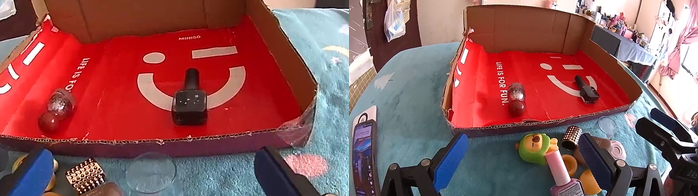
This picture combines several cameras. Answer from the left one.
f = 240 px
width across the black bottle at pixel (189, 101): 3.4 centimetres
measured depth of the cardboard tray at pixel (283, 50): 21.4 centimetres
